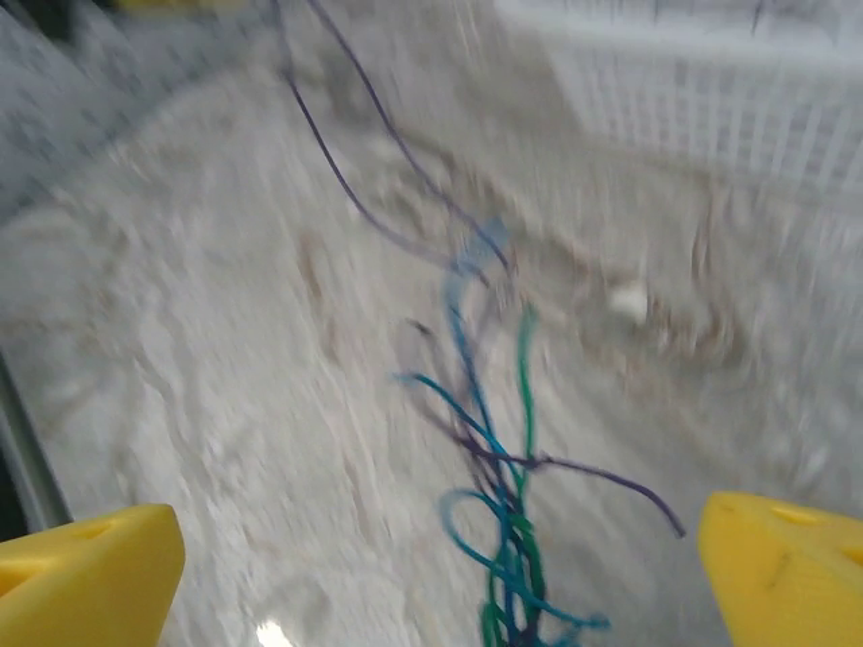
For the jaws to reach the white basket @ (765, 104), they need to travel 14 centimetres right, 6 centimetres up and 18 centimetres forward.
